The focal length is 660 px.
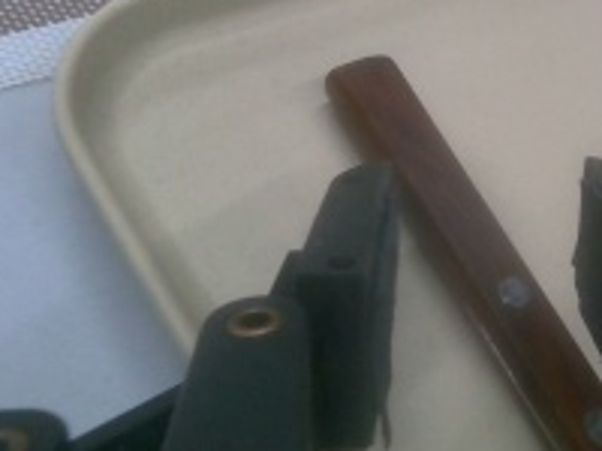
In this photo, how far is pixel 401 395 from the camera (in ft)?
0.38

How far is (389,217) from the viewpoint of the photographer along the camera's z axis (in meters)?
0.09

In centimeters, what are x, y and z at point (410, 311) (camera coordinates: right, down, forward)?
(2.1, 1.6, 12.5)

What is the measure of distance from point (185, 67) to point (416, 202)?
6.0 centimetres

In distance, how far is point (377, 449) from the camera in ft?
0.37

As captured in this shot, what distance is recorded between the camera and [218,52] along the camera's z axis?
15.3 cm

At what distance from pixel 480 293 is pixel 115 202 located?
0.07 metres

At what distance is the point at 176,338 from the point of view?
110mm

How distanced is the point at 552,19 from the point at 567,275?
3.33 inches

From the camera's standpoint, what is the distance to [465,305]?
4.91 inches

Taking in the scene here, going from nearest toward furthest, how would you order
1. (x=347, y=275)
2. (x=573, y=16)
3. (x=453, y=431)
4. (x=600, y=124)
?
(x=347, y=275) → (x=453, y=431) → (x=600, y=124) → (x=573, y=16)

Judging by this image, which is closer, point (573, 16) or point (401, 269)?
point (401, 269)

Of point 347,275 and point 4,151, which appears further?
point 4,151

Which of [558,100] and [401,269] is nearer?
[401,269]

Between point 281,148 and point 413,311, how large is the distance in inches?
1.76

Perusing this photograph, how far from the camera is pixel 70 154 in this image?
0.12m

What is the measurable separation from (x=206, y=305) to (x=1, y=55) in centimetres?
7.3

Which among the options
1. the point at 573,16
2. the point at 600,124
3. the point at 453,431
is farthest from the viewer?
the point at 573,16

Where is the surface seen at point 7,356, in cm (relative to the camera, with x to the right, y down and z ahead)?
(-4.6, 2.1, 11.7)

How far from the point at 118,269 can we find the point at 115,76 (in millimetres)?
42

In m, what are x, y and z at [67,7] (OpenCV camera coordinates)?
(-0.052, -0.050, 0.158)

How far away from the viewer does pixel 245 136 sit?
0.14 m

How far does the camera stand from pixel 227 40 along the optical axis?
0.508ft
